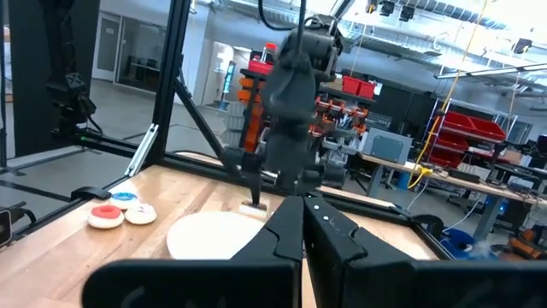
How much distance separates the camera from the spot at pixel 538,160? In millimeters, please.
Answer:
3055 millimeters
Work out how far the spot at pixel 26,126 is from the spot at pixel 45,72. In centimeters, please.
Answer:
42.7 centimeters
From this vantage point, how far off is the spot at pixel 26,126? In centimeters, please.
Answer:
201.9 centimeters
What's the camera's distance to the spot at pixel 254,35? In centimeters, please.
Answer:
432.2 centimeters
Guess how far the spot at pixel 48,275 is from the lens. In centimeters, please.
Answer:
31.2 centimeters
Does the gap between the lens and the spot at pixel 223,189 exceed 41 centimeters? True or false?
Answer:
true
